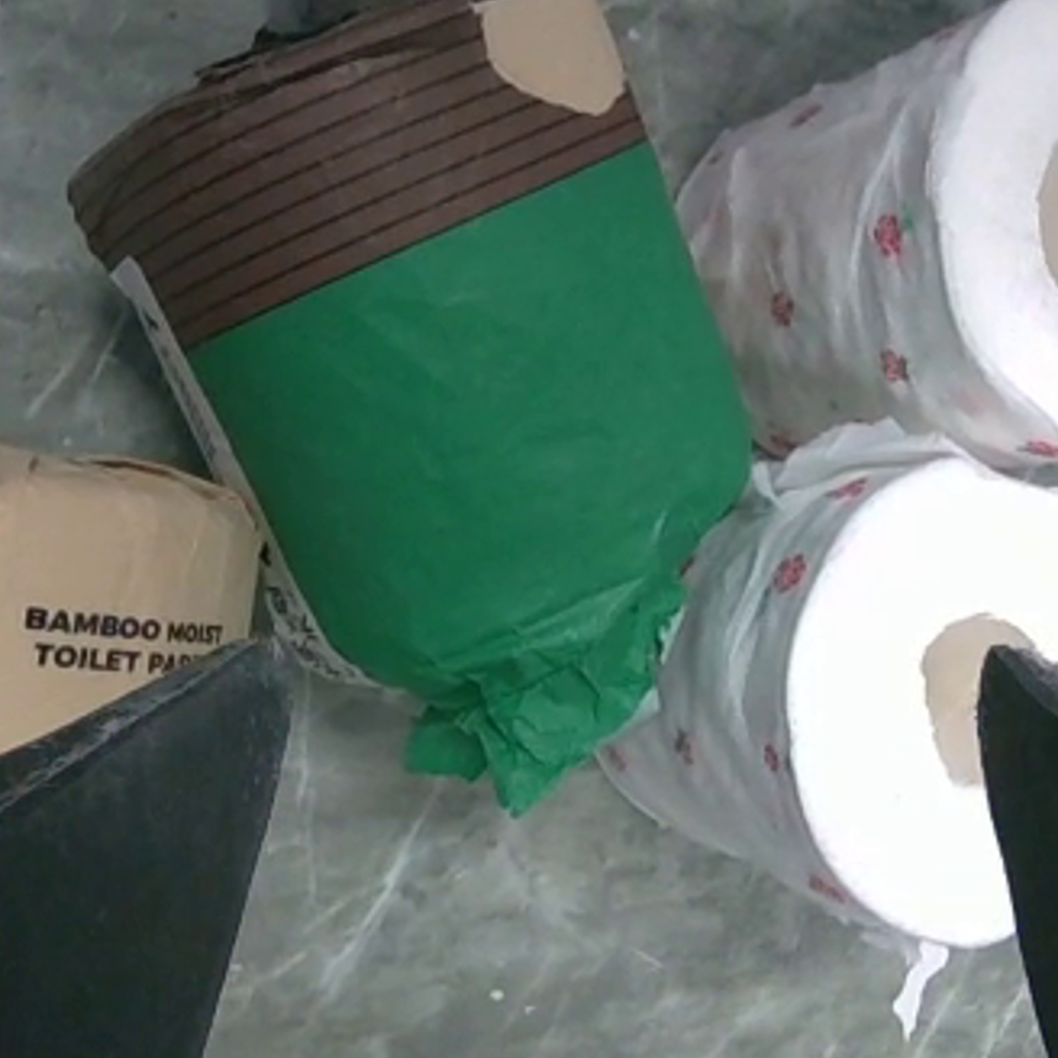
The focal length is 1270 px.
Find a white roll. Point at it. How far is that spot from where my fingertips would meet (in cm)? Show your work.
Where the fingertips would meet: at (687, 678), depth: about 14.9 cm
White roll: at (978, 243), depth: about 27.7 cm
Forward = object depth - fingertip depth = 27.7 - 14.9 = 12.8 cm
Right of the fingertips: about 6.5 cm
Down from the fingertips: about -7.9 cm
Distance = sqrt(forward^2 + right^2 + down^2) = sqrt(12.8^2 + 6.5^2 + (-7.9)^2) = 16.4 cm
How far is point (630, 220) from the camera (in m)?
0.254
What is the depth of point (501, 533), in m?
0.242
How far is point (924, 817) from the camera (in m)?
0.274
